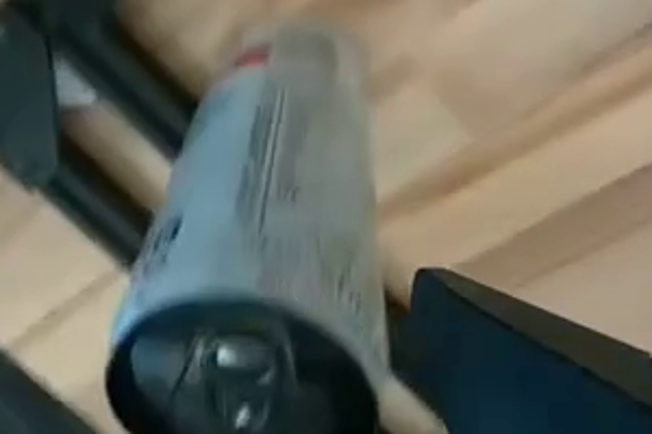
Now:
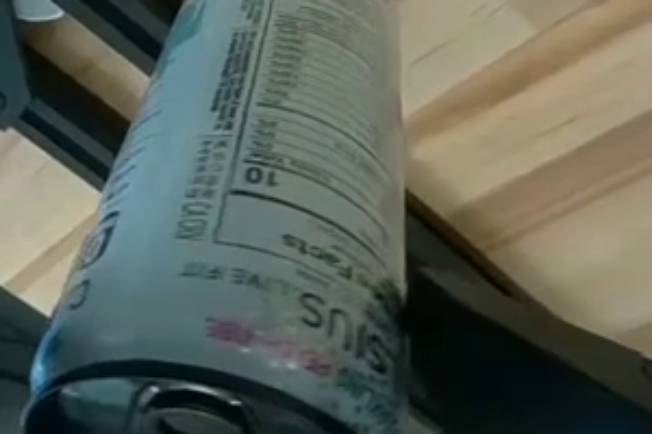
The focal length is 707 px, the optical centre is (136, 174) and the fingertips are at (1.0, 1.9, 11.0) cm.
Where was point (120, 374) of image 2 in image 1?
[187, 319]
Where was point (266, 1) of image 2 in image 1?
[280, 87]
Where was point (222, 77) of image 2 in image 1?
[252, 134]
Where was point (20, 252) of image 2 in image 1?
[24, 313]
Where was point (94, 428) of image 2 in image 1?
[157, 375]
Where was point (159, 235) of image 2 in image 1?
[220, 222]
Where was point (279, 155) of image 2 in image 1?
[297, 184]
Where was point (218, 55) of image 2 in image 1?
[247, 119]
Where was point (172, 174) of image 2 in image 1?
[224, 189]
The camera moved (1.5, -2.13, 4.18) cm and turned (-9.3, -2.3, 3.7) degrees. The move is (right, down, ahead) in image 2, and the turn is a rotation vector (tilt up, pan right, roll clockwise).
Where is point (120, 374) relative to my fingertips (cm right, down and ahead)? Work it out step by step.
Match in image 1: (187, 319)
Lens distortion: small
With the camera's turn undone = (187, 319) rotated by (9.3, 2.3, -3.7) degrees = (220, 198)
Shift in y = 198 - 374 = -176 px
Pixels from centre = 198 - 174 = 24 px
Depth = (focal length × move down - pixels from centre × move ahead) / shift = (707 × (-2.13) - 24 × 4.18) / (-176) = (-1505.91 - 100.32) / (-176) = -1606.23 / (-176) = 9.1 cm
Right of the camera = (x - centre x) × depth / focal length = (120 - 136) × 9.1 / 707 = -0.2 cm
Down from the camera = (y - centre y) × depth / focal length = (374 - 174) × 9.1 / 707 = 2.6 cm
Offset = (right, down, depth) - fingertips = (-0.2, 2.6, 9.1) - (1.0, 1.9, 11.0) = (-1.2, 0.7, -1.9) cm
If I closed now, would that point be between the fingertips? yes
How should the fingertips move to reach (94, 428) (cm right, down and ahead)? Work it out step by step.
Match in image 1: (157, 375)
Lens distortion: small
With the camera's turn undone = (157, 375) rotated by (9.3, 2.3, -3.7) degrees = (193, 253)
Shift in y = 253 - 428 = -175 px
Pixels from centre = 253 - 174 = 79 px
Depth = (focal length × move down - pixels from centre × move ahead) / shift = (707 × (-2.13) - 79 × 4.18) / (-175) = (-1505.91 - 330.22) / (-175) = -1836.13 / (-175) = 10.5 cm
Right of the camera = (x - centre x) × depth / focal length = (94 - 136) × 10.5 / 707 = -0.6 cm
Down from the camera = (y - centre y) × depth / focal length = (428 - 174) × 10.5 / 707 = 3.8 cm
Offset = (right, down, depth) - fingertips = (-0.6, 3.8, 10.5) - (1.0, 1.9, 11.0) = (-1.6, 1.9, -0.5) cm
If I closed now, would that point be between the fingertips? maybe
